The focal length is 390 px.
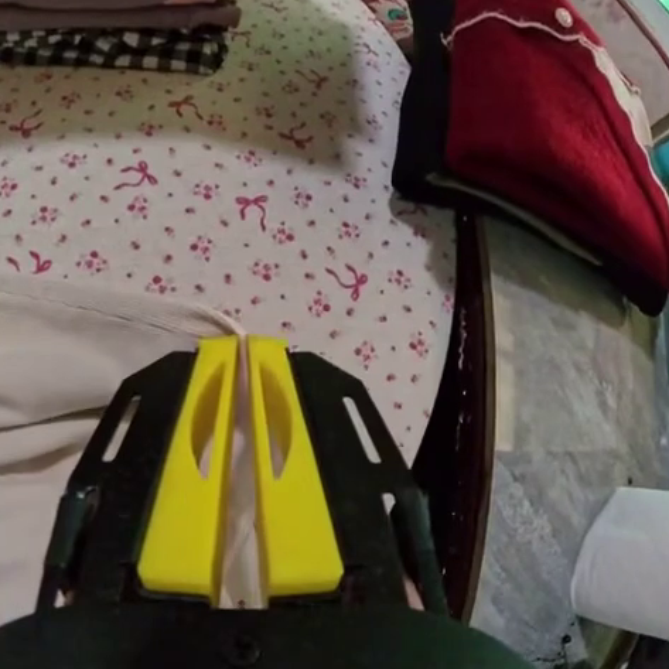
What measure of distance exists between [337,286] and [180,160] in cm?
16.0

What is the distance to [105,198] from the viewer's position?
0.250 meters

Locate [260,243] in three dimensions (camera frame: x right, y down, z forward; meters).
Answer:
(-0.053, -0.068, 0.288)

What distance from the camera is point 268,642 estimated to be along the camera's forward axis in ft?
0.145

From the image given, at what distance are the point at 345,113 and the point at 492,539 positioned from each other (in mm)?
388

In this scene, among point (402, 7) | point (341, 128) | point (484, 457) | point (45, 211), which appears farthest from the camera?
point (402, 7)

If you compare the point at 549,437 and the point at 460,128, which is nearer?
the point at 460,128

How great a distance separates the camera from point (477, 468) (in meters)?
0.294

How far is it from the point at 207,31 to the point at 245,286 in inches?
9.82

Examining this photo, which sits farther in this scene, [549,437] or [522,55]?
[549,437]

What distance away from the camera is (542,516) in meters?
0.292

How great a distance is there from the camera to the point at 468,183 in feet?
1.020

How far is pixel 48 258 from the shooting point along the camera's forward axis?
0.732 ft

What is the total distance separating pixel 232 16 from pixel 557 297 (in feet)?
1.271

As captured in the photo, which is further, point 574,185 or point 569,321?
point 569,321

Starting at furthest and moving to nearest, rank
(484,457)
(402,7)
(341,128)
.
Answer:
(402,7) → (341,128) → (484,457)

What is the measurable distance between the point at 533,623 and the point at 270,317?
0.340 metres

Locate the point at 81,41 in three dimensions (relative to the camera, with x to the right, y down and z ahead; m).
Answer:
(-0.209, -0.273, 0.250)

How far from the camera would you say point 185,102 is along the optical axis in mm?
297

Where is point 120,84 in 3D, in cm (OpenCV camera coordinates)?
(-17.8, -23.0, 27.8)

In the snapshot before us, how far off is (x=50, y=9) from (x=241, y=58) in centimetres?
18.9

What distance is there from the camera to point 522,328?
32.3cm

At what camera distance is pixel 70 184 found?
0.241 metres
